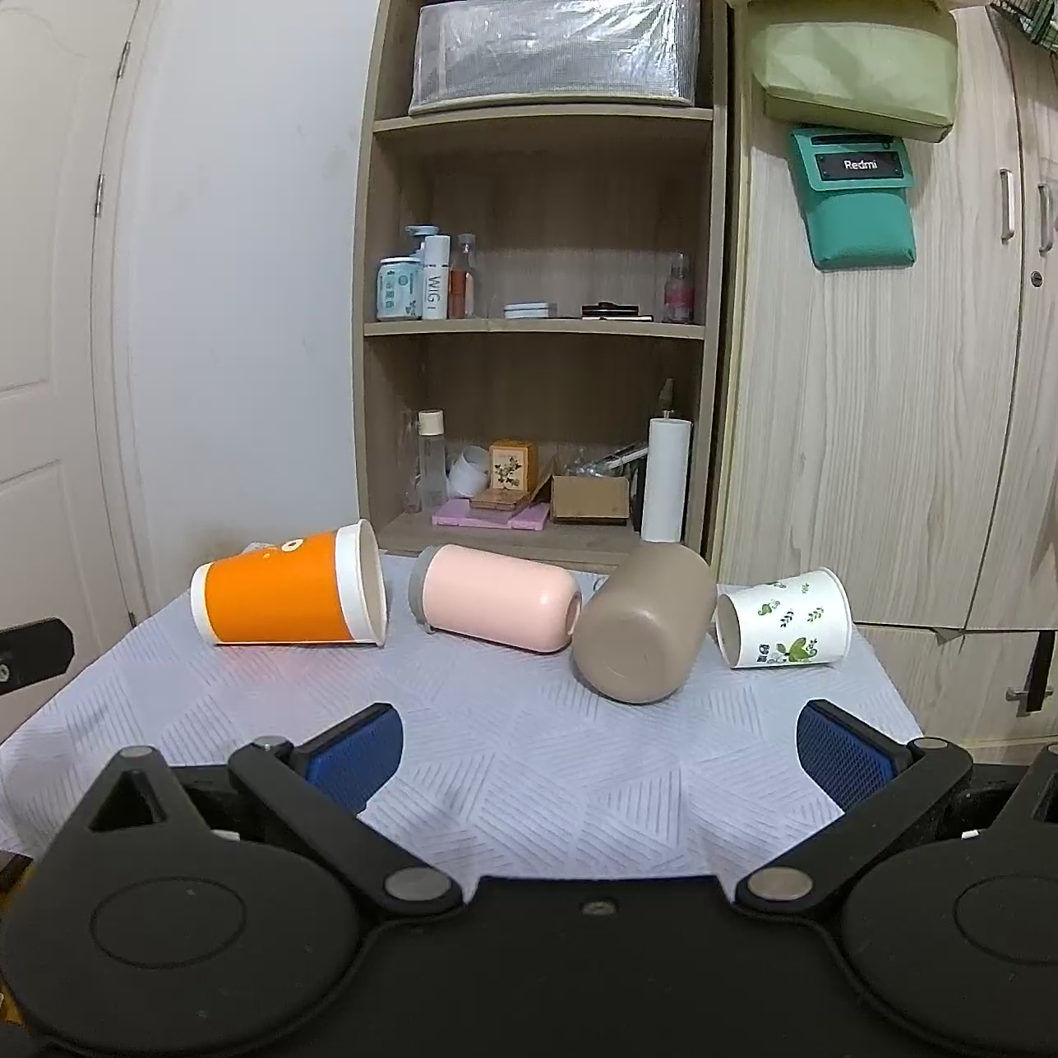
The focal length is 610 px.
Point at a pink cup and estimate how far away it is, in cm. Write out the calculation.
Position in the image: (496, 598)
Opposite edges: (483, 641), (503, 555)
Span in the image = √((503 - 483)² + (641 - 555)²) = 88 px
Physical span ≈ 6.2 cm
Distance from the camera = focal length × physical span / span in the image = 610 × 6.2 / 88 = 43.0 cm
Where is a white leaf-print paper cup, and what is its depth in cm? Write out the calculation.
Position in the image: (784, 631)
Opposite edges: (775, 581), (791, 666)
Span in the image = √((791 - 775)² + (666 - 581)²) = 86 px
Physical span ≈ 6.0 cm
Distance from the camera = focal length × physical span / span in the image = 610 × 6.0 / 86 = 42.6 cm
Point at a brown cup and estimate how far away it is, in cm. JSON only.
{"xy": [643, 623], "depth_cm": 34.9}
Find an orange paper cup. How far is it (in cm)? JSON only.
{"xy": [289, 590], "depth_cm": 37.4}
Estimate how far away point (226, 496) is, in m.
1.245
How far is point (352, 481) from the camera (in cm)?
121.1
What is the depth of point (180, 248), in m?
1.020
